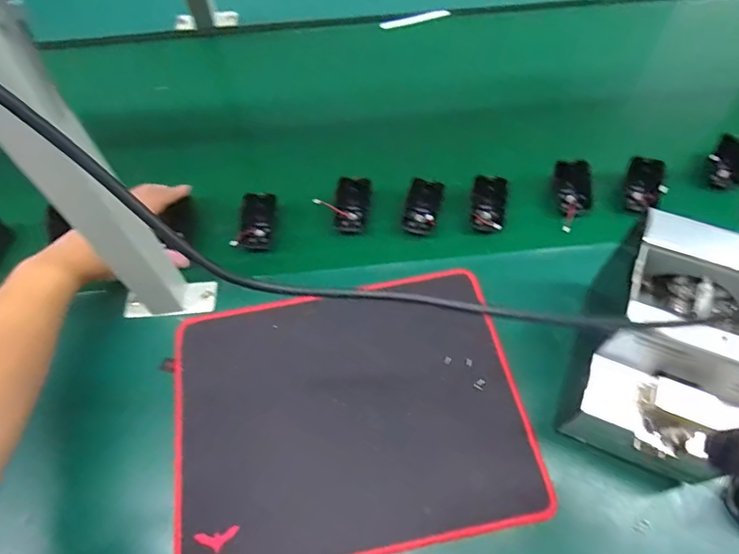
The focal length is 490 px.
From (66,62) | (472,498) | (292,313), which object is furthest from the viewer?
(66,62)

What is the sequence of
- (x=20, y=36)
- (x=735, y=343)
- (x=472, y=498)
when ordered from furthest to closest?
1. (x=472, y=498)
2. (x=735, y=343)
3. (x=20, y=36)

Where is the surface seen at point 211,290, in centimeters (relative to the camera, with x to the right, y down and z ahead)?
(-18.3, 1.6, 55.9)

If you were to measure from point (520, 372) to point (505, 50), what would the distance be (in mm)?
584

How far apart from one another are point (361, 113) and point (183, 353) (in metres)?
0.546

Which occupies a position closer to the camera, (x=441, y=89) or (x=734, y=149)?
(x=734, y=149)

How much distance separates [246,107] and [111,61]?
20.4 centimetres

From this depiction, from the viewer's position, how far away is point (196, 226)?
0.631 metres

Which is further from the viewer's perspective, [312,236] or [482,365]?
[312,236]

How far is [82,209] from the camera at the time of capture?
1.377 ft

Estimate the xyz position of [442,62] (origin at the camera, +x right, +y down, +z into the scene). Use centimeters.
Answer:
(12.8, -37.7, 85.2)

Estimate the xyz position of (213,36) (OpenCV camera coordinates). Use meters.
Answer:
(-0.259, -0.398, 0.803)

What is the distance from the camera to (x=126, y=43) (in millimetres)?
762

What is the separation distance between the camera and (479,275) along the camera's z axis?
56.9 centimetres

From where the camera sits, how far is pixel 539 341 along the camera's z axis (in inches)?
21.42

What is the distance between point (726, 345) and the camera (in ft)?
1.196

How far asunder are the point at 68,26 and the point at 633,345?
1016 millimetres

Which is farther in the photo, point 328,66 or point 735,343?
point 328,66

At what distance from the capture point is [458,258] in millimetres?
583

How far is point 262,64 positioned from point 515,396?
25.98 inches

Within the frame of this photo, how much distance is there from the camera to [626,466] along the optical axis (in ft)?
1.504

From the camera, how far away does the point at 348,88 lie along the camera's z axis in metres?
0.845

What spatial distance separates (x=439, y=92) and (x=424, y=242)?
1.341ft
